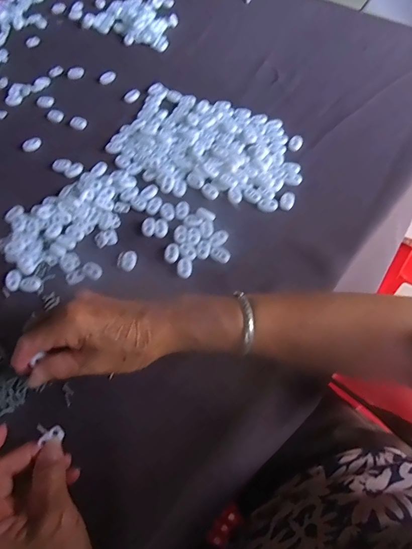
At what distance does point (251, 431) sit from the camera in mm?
405

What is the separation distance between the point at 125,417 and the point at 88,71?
21.12 inches

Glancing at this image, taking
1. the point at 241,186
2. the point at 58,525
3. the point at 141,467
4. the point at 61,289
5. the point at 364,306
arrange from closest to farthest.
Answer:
the point at 58,525 → the point at 364,306 → the point at 141,467 → the point at 61,289 → the point at 241,186

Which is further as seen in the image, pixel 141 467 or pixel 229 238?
pixel 229 238

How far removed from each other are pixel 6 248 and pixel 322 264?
0.350 metres

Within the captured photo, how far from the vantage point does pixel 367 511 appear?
29.6 centimetres

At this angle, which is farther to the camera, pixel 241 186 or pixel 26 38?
pixel 26 38

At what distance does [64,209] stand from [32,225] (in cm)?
4.0

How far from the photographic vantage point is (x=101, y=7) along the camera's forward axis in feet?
2.296

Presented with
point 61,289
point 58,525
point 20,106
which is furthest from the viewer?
point 20,106

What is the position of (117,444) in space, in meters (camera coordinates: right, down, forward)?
(-0.083, 0.159, 0.353)

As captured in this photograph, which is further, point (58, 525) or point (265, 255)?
point (265, 255)

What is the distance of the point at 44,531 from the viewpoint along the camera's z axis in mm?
244

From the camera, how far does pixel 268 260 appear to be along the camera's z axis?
422 mm

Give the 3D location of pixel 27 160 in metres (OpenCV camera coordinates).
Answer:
(-0.238, -0.152, 0.505)

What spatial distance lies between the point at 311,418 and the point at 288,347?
0.510 feet

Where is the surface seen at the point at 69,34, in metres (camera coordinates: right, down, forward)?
(-0.237, -0.417, 0.656)

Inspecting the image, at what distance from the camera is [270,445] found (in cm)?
39.7

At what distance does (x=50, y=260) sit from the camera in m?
0.420

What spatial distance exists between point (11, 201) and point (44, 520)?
372 mm

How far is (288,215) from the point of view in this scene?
0.445 metres

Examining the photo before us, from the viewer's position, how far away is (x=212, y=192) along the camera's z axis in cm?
46.0
